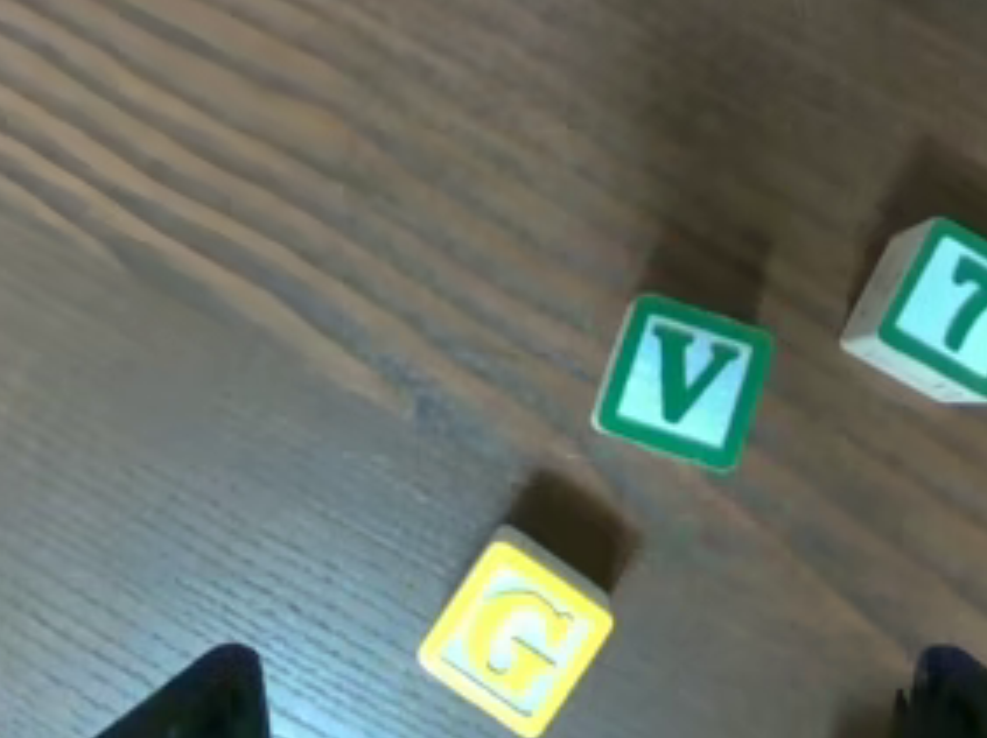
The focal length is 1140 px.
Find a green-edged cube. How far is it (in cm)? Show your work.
Position in the image: (687, 369)
Endpoints: (614, 358), (753, 405)
Apparent size = sqrt((753 - 614)**2 + (405 - 358)**2) = 147 px
Real size ~ 3.0 cm
Depth = focal length * real size / apparent size = 1140 * 3.0 / 147 = 23.3 cm
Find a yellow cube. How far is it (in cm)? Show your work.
Position in the image: (523, 627)
Endpoints: (474, 700), (563, 566)
Apparent size = sqrt((563 - 474)**2 + (700 - 566)**2) = 161 px
Real size ~ 3.2 cm
Depth = focal length * real size / apparent size = 1140 * 3.2 / 161 = 22.7 cm
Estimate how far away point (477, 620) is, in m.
0.229
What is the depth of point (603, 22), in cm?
27.1
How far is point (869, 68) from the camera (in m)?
0.271
